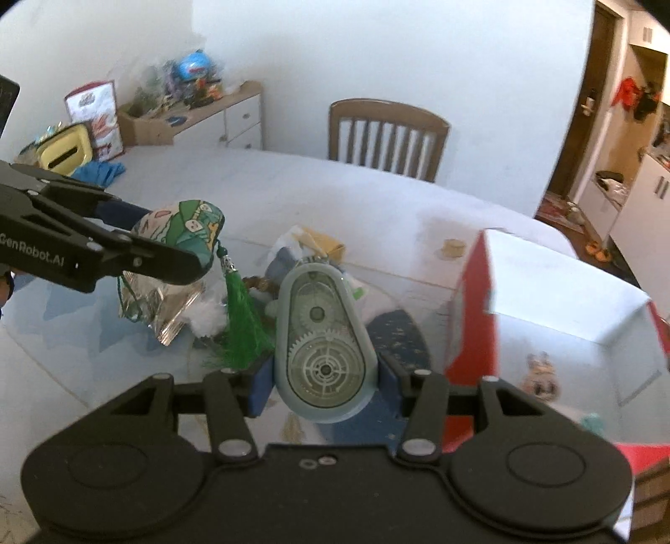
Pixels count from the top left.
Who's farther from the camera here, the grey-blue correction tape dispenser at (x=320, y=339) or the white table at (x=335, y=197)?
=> The white table.
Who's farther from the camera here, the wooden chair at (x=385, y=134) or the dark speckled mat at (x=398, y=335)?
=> The wooden chair.
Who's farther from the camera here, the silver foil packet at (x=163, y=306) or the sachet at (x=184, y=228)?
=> The silver foil packet.
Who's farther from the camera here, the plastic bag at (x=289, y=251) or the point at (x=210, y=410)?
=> The plastic bag at (x=289, y=251).
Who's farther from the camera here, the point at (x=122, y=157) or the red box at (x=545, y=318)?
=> The point at (x=122, y=157).
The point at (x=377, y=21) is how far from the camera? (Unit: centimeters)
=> 82.6 cm.
